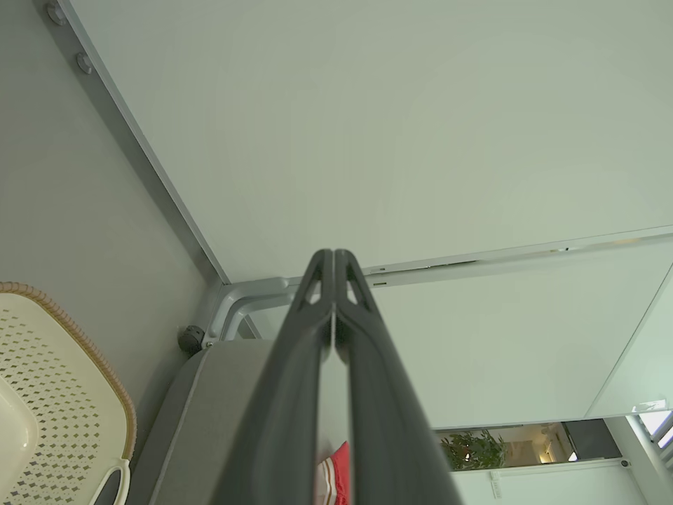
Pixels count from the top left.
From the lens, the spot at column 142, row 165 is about seven hundred forty-six millimetres away.
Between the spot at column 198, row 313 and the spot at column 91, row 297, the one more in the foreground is the spot at column 91, row 297.
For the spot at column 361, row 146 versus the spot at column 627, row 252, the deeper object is the spot at column 627, row 252.
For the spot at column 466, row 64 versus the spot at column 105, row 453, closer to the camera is the spot at column 105, row 453.
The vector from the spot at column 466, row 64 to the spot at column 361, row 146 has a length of two hundred twenty-two millimetres.
